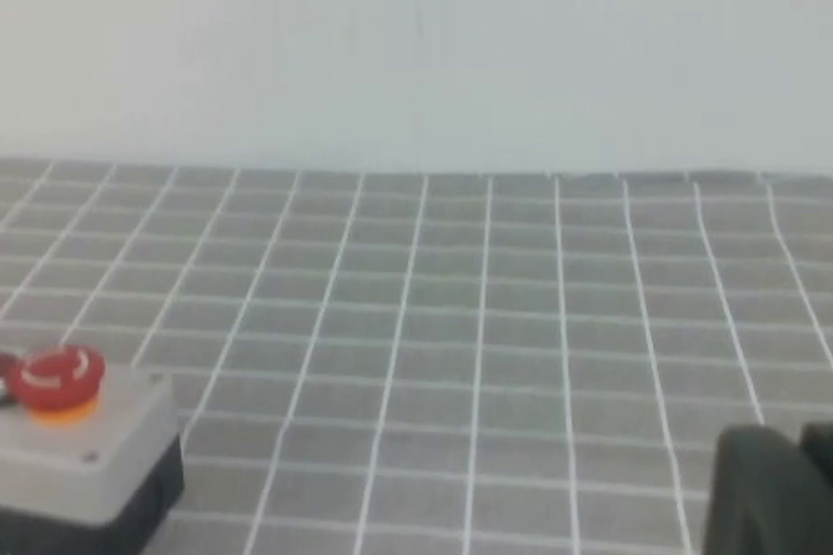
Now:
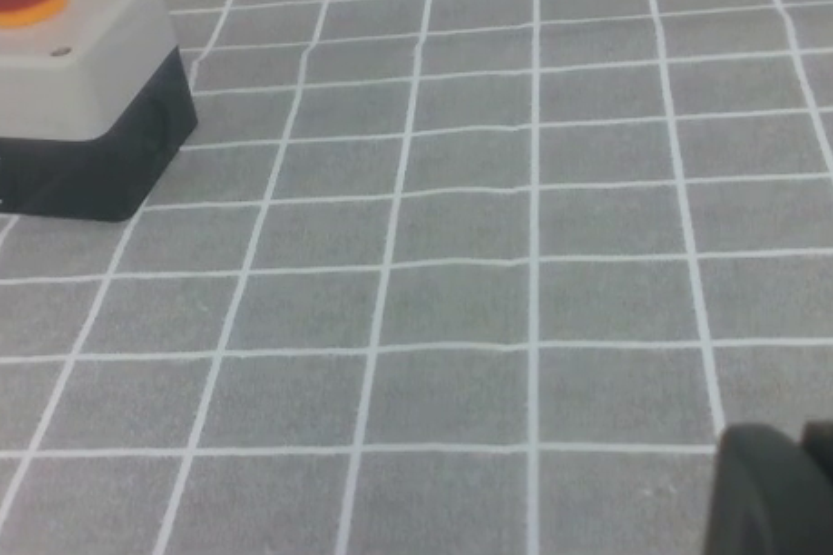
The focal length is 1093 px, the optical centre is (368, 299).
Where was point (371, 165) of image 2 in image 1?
[328, 554]
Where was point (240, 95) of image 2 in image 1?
[222, 465]
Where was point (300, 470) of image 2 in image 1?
out of view
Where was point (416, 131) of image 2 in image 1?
[368, 524]
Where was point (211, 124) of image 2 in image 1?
[195, 490]
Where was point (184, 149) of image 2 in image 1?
[170, 514]
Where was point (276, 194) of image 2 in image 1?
out of view
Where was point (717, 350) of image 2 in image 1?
out of view
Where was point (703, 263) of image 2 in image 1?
out of view
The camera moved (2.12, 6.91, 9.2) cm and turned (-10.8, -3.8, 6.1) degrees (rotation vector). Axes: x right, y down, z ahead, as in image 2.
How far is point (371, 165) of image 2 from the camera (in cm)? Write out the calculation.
Same point in image 1: (328, 554)
Lens distortion: small
Without the rotation = (328, 554) rotated by (10.8, 3.8, -6.1) degrees = (417, 343)
Parallax in y = 343 - 165 = 178 px
Pixels from centre = 343 - 299 = 44 px
Depth = (focal length × move down - pixels from centre × move ahead) / parallax = (1093 × 6.91 - 44 × 9.2) / 178 = (7552.63 - 404.8) / 178 = 7147.83 / 178 = 40.2 cm
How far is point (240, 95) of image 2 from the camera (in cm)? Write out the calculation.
Same point in image 1: (222, 465)
Lens distortion: small
Without the rotation = (222, 465) rotated by (10.8, 3.8, -6.1) degrees = (304, 268)
Parallax in y = 268 - 95 = 173 px
Pixels from centre = 268 - 299 = -31 px
Depth = (focal length × move down - pixels from centre × move ahead) / parallax = (1093 × 6.91 - (-31) × 9.2) / 173 = (7552.63 - (-285.2)) / 173 = 7837.83 / 173 = 45.3 cm
